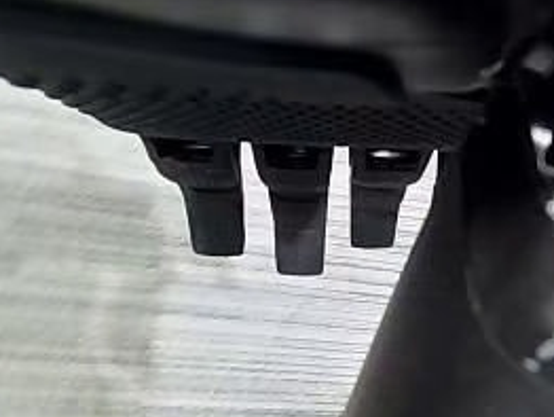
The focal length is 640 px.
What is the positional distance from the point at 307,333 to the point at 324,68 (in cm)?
56.4

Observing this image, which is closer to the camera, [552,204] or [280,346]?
[552,204]

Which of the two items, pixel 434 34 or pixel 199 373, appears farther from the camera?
pixel 199 373

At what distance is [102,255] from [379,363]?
0.53 m

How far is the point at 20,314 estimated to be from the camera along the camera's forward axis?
57.9 centimetres

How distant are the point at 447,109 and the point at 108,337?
55.2 cm

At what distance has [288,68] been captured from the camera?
0.234ft

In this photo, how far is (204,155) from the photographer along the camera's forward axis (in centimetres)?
11.9

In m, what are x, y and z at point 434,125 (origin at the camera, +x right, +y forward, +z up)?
(0.020, 0.082, 0.011)

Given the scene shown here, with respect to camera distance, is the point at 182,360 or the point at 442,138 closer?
the point at 442,138

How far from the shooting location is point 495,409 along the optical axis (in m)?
0.07

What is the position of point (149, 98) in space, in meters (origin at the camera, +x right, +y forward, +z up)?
(-0.015, 0.084, 0.013)

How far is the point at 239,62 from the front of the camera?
0.07m

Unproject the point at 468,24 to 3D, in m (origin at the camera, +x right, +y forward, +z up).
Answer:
(0.019, 0.063, 0.018)

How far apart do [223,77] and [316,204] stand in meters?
0.10

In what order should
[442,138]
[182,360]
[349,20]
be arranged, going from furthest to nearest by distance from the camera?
[182,360] → [442,138] → [349,20]

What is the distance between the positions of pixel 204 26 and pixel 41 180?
1.869 ft

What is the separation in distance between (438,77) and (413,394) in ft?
0.14

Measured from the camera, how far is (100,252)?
59.8cm

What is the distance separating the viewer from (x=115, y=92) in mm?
83

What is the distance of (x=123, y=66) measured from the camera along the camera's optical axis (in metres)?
0.08

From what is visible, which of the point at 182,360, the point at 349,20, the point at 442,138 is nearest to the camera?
the point at 349,20

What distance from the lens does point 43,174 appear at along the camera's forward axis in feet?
1.98
